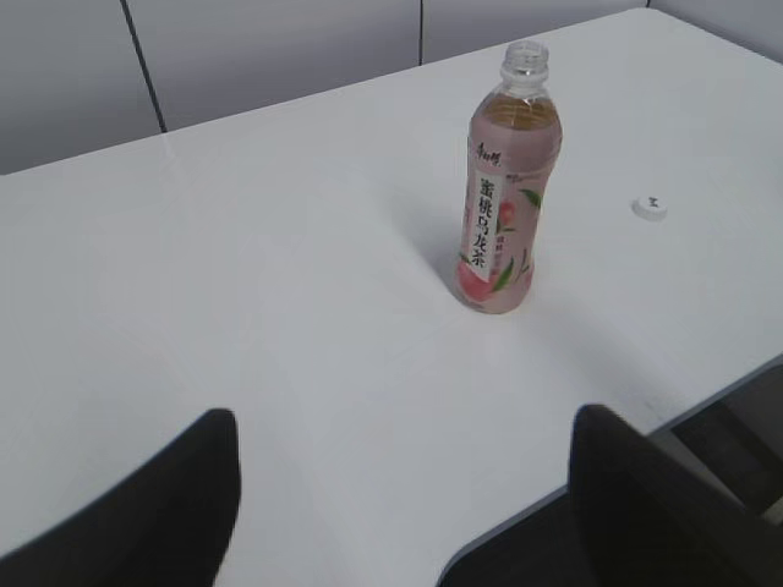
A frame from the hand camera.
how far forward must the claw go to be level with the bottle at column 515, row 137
28.8 cm.
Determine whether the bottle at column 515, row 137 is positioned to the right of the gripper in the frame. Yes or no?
Yes.
